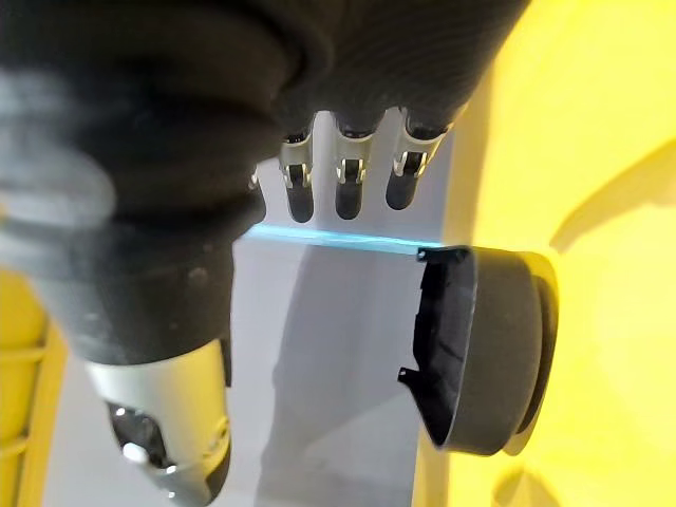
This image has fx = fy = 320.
Behind pixel x=634, y=424, at a greater camera distance, sits pixel x=600, y=260, by 1 in.
Pixel x=152, y=51 lies at a distance from pixel x=600, y=260 of about 8 in.
From the lens, pixel x=651, y=70 is about 5 in away.
The direct distance between pixel x=601, y=222 and the dark ribbed cover seen at x=136, y=158 works out to 8 in.
Of the dark ribbed cover seen at x=136, y=158 and pixel x=628, y=480, the one in front from the camera's view is the dark ribbed cover seen at x=136, y=158.
Pixel x=601, y=222 appears at a camera distance of 6 in.
